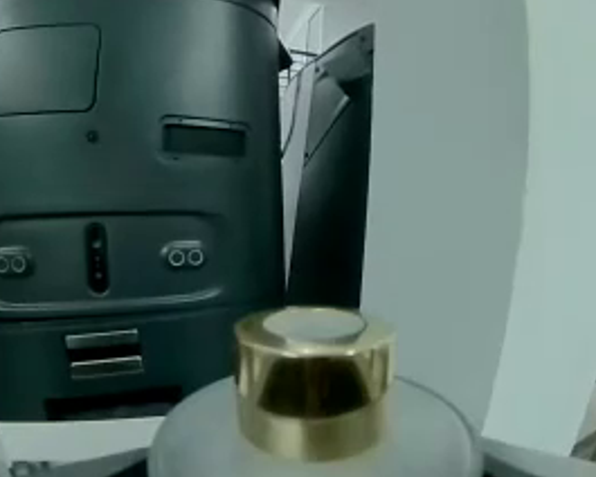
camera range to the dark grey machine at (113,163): 16 inches
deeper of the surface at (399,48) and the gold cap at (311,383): The surface at (399,48)
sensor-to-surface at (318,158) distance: 33 inches
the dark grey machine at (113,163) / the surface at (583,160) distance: 20 inches
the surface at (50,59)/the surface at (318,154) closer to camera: The surface at (50,59)
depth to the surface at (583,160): 10 inches
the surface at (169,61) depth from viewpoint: 17 inches
